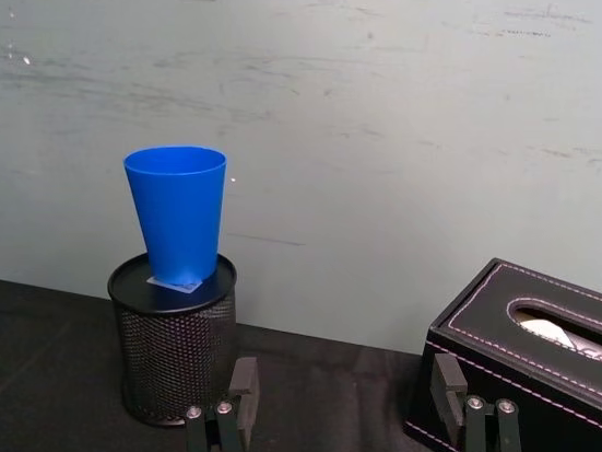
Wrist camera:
Input: How much distance separates the camera from the blue cup @ (178,215)?
(A) 0.261 m
(B) 0.122 m
(C) 0.027 m
(D) 0.057 m
Output: A
Input: How much distance separates the camera from point (418,327)?
(A) 1.404 m
(B) 2.999 m
(C) 0.658 m
Output: C
Input: How much distance separates the camera from point (157,296)?
(A) 0.147 m
(B) 0.276 m
Output: B
Input: How much distance separates the camera from point (389,276)?
(A) 0.911 m
(B) 0.634 m
(C) 1.309 m
Output: B
Input: How much distance separates the camera from point (272,193)?
(A) 0.303 m
(B) 0.626 m
Output: B
Input: How much distance separates the camera from point (245,22)?
(A) 0.326 m
(B) 0.541 m
(C) 0.897 m
Output: B
Input: Checking: how far is point (245,22) from the blue cup @ (178,215)?
(A) 0.529 m
(B) 0.749 m
(C) 1.061 m
(D) 0.373 m
Output: D
